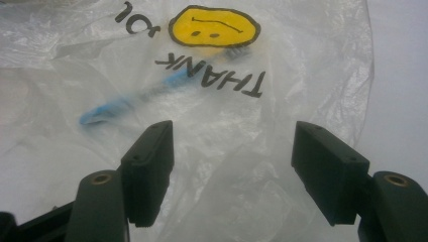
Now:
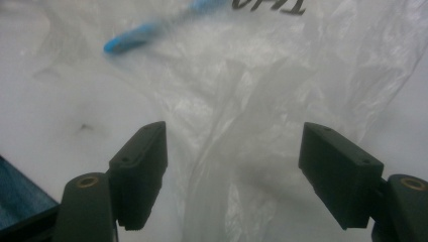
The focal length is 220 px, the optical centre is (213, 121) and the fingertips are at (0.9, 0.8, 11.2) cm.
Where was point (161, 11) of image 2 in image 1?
[136, 87]
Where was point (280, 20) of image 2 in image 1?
[241, 100]
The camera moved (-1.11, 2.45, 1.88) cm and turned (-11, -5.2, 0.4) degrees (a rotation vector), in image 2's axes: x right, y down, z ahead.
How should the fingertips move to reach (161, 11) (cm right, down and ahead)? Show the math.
Same point in image 1: (136, 87)
Lens distortion: small
Corrected for the turn = (136, 87) rotated by (11, 5.2, -0.4) degrees = (154, 44)
Parallax in y = 44 - 11 = 33 px
Pixels from centre = 44 - 121 = -77 px
Depth = (focal length * move down - pixels from centre * move ahead) / parallax = (220 * 2.45 - (-77) * 1.88) / 33 = (539 - (-144.76)) / 33 = 683.76 / 33 = 20.7 cm
Right of the camera: about -4.9 cm
Down from the camera: about -10.5 cm
From the fingertips = (right, down, depth) - fingertips = (-4.9, -10.5, 20.7) - (0.9, 0.8, 11.2) = (-5.8, -11.3, 9.5) cm
Between the fingers? no
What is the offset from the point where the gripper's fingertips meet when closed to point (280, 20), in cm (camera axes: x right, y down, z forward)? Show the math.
Same point in image 1: (241, 100)
Lens distortion: small
Corrected for the turn = (241, 100) rotated by (11, 5.2, -0.4) degrees = (263, 55)
Parallax in y = 55 - 20 = 35 px
Pixels from centre = 55 - 121 = -66 px
Depth = (focal length * move down - pixels from centre * move ahead) / parallax = (220 * 2.45 - (-66) * 1.88) / 35 = (539 - (-124.08)) / 35 = 663.08 / 35 = 18.9 cm
Right of the camera = (x - centre x) * depth / focal length = (280 - 213) * 18.9 / 220 = 5.8 cm
Down from the camera = (y - centre y) * depth / focal length = (20 - 121) * 18.9 / 220 = -8.7 cm
From the fingertips = (right, down, depth) - fingertips = (5.8, -8.7, 18.9) - (0.9, 0.8, 11.2) = (4.9, -9.5, 7.7) cm
Between the fingers? no
